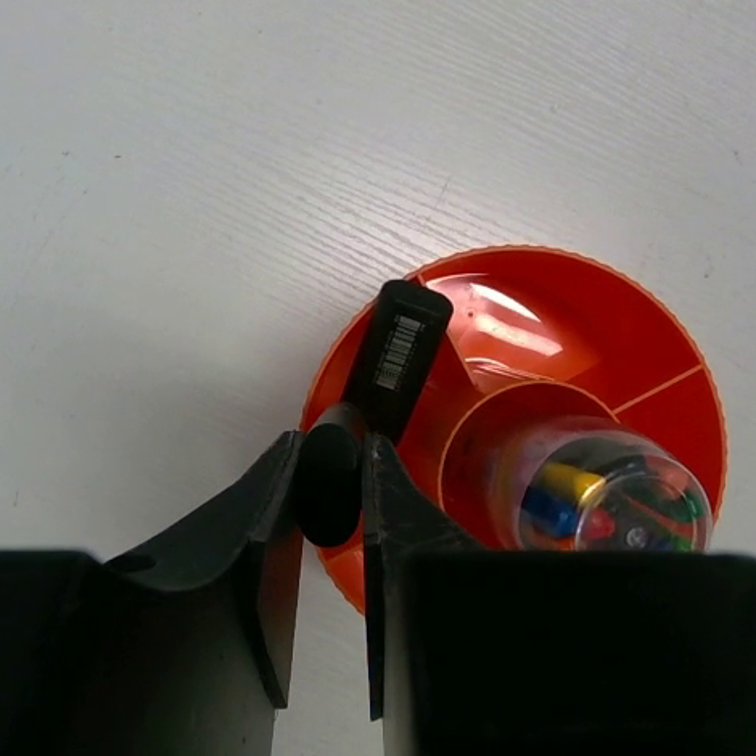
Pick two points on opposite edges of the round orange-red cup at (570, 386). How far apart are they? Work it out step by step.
Real size ≈ 10.0 cm
Edge pixels: (415, 409), (706, 367)
Apparent size = √((706 - 415)² + (409 - 367)²) = 294 px
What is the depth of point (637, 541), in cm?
15.0
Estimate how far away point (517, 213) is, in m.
0.304
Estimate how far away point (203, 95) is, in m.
0.296
